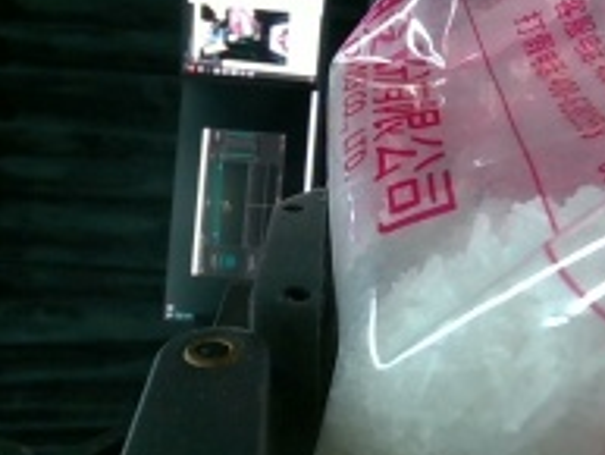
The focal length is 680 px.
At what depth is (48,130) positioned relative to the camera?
1.90 meters

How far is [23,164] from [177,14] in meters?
0.59

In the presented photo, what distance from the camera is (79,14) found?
6.123ft

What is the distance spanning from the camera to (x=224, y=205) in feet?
5.32

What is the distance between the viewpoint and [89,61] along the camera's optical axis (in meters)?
1.88

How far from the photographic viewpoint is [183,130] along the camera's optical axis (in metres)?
1.64

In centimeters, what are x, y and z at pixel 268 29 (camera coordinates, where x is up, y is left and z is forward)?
(46.4, 7.7, 163.4)

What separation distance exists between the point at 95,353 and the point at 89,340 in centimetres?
3.9

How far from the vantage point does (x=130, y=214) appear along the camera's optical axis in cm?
192.1

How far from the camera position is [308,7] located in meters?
1.62

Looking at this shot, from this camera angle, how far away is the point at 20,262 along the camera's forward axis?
193.7 cm

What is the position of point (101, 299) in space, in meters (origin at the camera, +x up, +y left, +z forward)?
(-0.202, 0.551, 1.936)

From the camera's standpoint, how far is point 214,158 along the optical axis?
5.318ft

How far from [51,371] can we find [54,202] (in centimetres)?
47.5

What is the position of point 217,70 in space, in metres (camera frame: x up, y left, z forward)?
(0.369, 0.195, 1.646)

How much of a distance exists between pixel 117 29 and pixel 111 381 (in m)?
0.96

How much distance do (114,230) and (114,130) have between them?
0.896 feet

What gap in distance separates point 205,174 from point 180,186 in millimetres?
67
